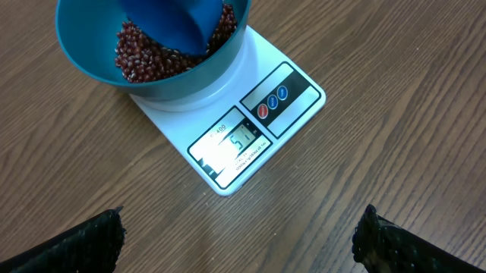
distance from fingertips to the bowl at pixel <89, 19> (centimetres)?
24.6
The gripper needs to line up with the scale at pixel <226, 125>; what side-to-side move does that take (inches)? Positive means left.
0.7
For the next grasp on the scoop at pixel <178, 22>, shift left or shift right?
left
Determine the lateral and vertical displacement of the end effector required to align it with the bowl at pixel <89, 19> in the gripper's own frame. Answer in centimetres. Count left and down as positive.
[14.6, -7.1]
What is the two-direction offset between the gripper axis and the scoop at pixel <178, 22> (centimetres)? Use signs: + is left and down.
[5.2, -6.9]
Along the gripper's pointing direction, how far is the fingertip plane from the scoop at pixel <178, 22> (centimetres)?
14.4
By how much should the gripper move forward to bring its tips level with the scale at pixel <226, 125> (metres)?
0.159
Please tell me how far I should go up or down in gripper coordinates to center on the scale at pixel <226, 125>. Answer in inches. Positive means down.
1.1
